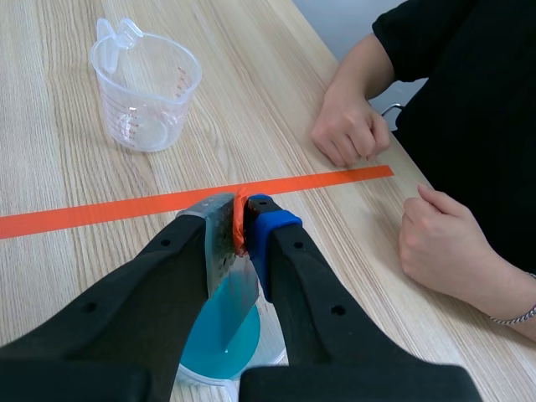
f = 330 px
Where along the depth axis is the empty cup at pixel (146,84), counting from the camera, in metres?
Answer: About 0.347 m.
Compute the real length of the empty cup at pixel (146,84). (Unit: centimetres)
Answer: It measures roughly 11.1 cm.
